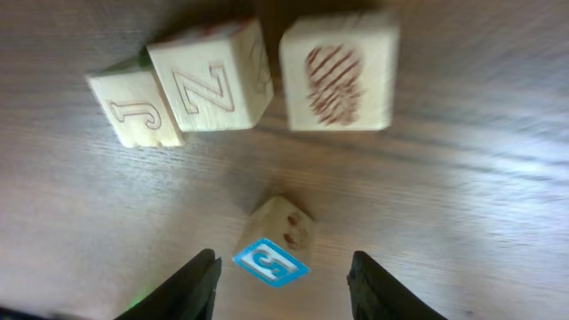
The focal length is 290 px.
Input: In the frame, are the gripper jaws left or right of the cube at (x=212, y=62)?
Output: right
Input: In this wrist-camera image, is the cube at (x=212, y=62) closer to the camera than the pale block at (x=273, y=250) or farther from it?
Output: closer
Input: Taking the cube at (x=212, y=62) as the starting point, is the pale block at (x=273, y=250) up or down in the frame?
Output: down
